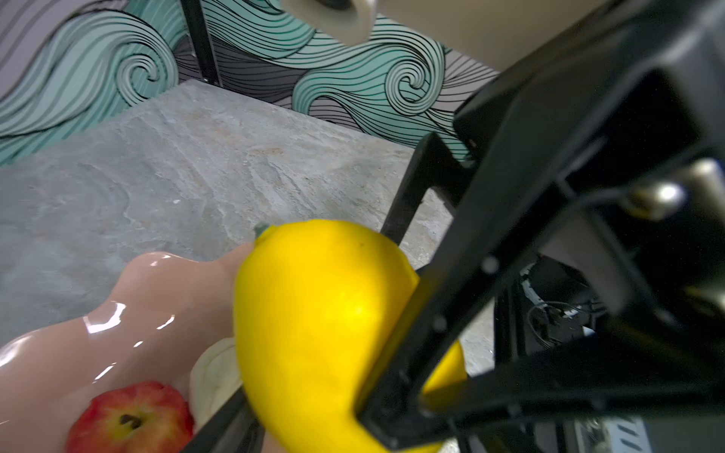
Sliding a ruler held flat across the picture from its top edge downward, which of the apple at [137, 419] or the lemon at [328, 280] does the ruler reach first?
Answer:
the lemon
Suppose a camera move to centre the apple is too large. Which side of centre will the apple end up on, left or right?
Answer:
right
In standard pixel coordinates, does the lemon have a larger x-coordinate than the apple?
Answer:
yes
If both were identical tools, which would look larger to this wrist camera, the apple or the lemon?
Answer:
the lemon
